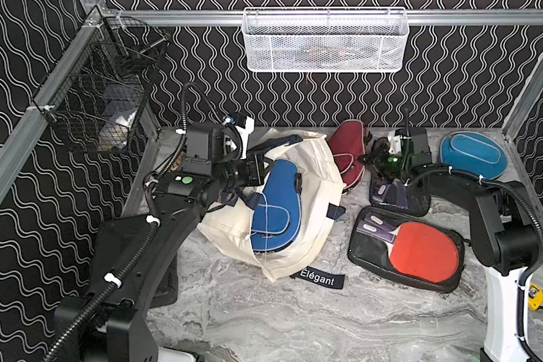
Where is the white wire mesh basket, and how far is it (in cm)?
(324, 39), 129.8 cm
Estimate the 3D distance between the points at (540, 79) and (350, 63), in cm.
58.8
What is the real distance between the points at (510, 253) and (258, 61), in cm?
68.3
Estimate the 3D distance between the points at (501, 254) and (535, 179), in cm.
67.8
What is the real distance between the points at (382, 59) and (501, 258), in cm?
53.7
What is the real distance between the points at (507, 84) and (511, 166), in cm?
24.8
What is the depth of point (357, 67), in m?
0.928
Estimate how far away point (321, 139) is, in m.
0.871
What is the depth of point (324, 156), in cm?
90.6
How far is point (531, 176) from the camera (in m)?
1.160
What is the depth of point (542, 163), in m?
1.090
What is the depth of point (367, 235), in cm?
95.9
